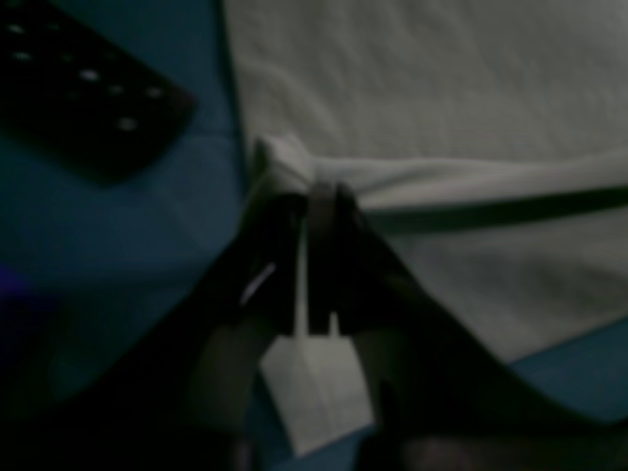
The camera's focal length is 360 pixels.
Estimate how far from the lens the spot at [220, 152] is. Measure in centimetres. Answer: 16.9 cm
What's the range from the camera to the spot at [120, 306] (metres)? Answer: 0.152 m
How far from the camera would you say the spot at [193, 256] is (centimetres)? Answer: 16.1 cm
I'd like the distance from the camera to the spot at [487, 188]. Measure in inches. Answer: 7.6 in
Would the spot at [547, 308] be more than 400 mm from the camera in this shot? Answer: No
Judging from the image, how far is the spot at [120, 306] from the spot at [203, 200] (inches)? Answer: 2.3 in
